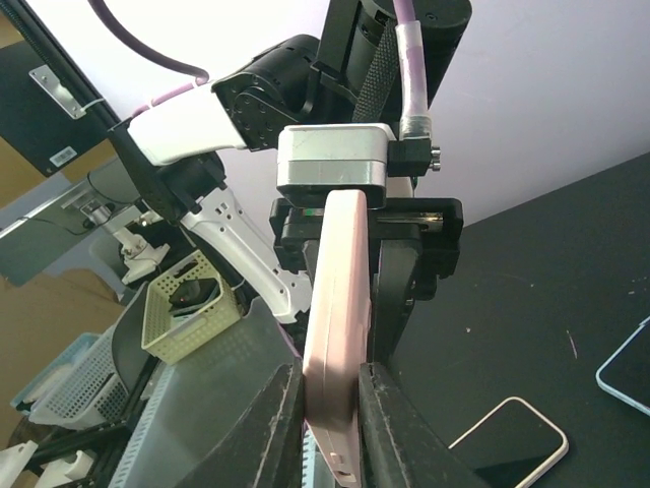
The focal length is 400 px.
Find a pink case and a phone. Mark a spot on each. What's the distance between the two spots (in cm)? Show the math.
Pink case: at (339, 315), depth ≈ 10.0 cm
Phone: at (513, 444), depth ≈ 41.1 cm
Gap in the image plane ≈ 27.4 cm
Depth gap = 41.1 - 10.0 = 31.1 cm
Total distance = √(gap in the image plane² + depth gap²) = √(27.4² + 31.1²) = 41.4 cm
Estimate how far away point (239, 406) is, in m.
0.679
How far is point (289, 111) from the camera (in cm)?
26.3
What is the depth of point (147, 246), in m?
1.461
